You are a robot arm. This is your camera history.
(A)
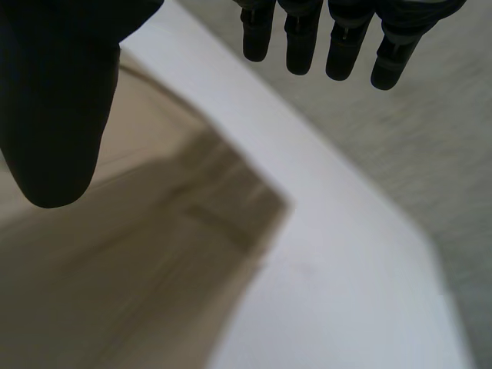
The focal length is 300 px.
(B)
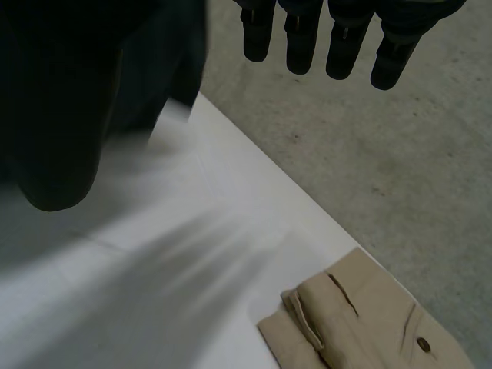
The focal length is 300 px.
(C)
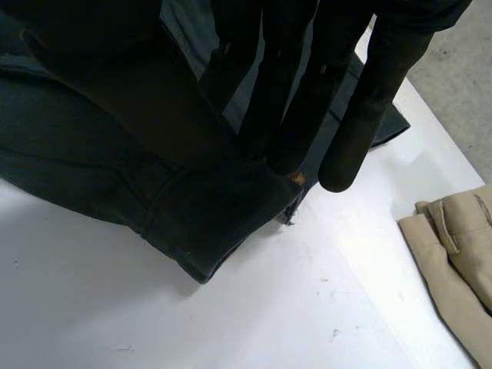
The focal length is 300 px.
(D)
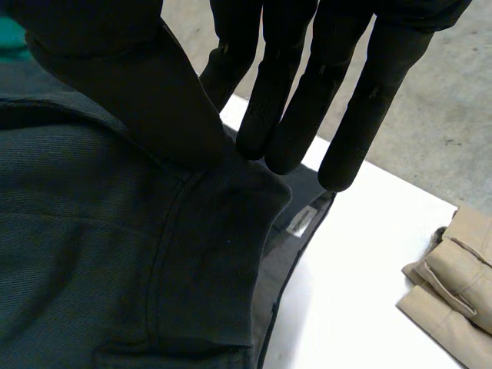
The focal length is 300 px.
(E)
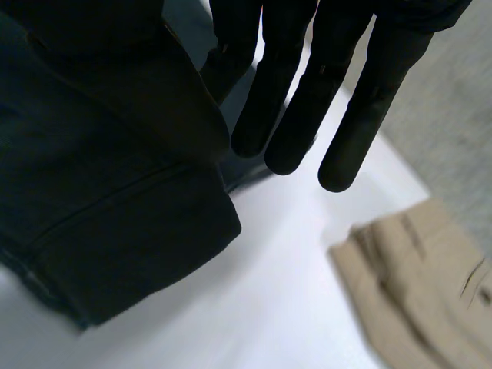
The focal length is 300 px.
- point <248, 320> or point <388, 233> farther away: Point <388, 233>
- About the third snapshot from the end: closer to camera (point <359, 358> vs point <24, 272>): Point <24, 272>
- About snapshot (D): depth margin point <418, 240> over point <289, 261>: 137 mm
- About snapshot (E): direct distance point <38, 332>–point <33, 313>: 9 mm
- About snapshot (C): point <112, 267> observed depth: 143 mm
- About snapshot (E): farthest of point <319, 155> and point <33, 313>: Point <319, 155>
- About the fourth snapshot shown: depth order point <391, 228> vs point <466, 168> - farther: Point <466, 168>
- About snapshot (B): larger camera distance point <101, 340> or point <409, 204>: Point <409, 204>
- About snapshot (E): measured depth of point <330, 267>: 300 mm
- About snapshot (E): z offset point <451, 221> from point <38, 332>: 248 mm
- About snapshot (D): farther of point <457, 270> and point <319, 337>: Point <457, 270>
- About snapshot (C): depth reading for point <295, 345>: 179 mm
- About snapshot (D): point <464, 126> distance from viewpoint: 567 mm
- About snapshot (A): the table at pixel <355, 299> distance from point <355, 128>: 387 mm
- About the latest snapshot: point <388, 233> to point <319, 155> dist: 154 mm
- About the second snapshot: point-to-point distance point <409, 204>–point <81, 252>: 593 mm
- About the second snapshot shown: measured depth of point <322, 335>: 269 mm
